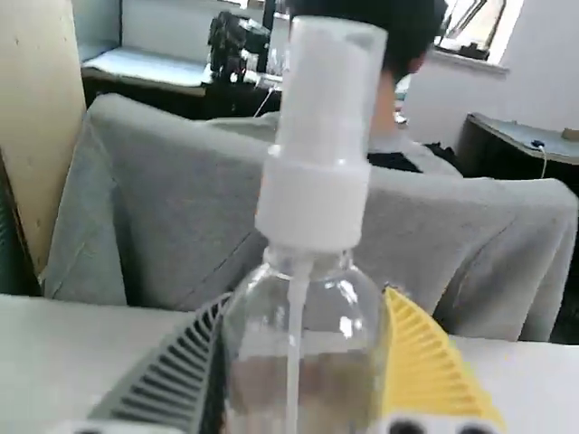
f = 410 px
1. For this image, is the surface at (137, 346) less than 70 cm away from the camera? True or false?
True
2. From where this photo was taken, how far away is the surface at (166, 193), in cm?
36.2
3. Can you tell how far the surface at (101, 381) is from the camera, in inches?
12.4
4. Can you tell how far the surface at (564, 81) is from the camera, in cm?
235.1
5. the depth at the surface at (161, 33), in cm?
214.9
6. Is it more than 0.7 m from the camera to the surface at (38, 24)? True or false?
True
